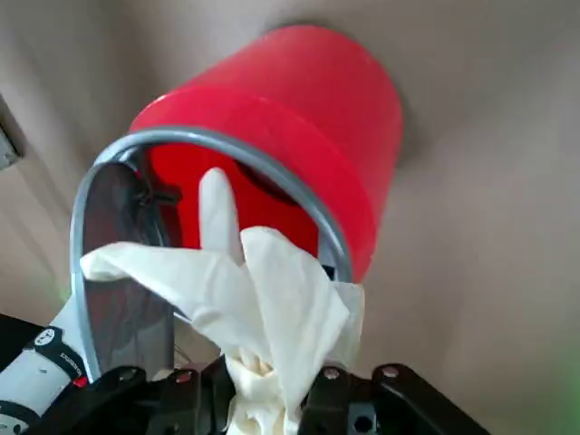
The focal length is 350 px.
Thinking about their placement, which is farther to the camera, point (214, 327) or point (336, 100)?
point (336, 100)

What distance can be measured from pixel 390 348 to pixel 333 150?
1.497 feet

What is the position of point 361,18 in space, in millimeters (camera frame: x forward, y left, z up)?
(287, -58, 165)

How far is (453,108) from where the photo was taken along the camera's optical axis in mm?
305

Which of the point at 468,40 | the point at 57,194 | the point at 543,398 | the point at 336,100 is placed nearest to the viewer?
the point at 336,100

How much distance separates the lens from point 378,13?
281 millimetres

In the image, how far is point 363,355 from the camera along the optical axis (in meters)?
0.578

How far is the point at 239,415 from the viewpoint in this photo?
11.0 cm

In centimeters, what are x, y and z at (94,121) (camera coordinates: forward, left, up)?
(45.7, 25.8, 12.8)

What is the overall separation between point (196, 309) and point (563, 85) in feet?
1.036

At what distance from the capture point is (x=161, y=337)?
20.4cm

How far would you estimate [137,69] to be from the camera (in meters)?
0.387

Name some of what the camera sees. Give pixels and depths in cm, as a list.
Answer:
- used disposable gloves (259, 304): 12.1 cm

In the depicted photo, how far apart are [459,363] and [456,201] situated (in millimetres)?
286

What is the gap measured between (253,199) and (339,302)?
0.193m

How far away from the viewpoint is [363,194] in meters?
0.183

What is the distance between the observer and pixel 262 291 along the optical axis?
121 mm

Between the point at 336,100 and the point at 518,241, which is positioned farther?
the point at 518,241
